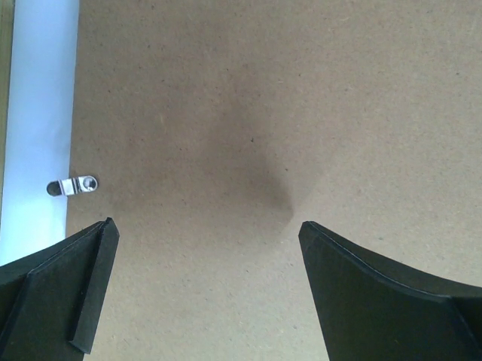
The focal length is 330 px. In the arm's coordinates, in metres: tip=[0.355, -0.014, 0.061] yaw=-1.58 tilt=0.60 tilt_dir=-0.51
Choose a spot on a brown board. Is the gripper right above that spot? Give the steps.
Brown board: at (273, 114)
Going straight down, the gripper lands at: (193, 204)
Offset right in the image ≈ 0.040 m
Offset up in the image ≈ 0.046 m
Image right, in the arm's axes = (cos(yaw), sin(yaw)) = (cos(-1.58), sin(-1.58)) = (-0.009, -1.000)
Image up, in the arm's axes = (-sin(yaw), cos(yaw)) = (1.000, -0.009)
Move = offset right × image right + offset up × image up = 0.040 × (-0.009, -1.000) + 0.046 × (1.000, -0.009) = (0.046, -0.040) m
New position = tip + move = (0.355, -0.014) + (0.046, -0.040) = (0.401, -0.054) m
Length of the move = √(0.046² + (-0.040)²) = 0.061 m
Lined up (within 0.02 m)? 0.061 ≥ 0.02, so no
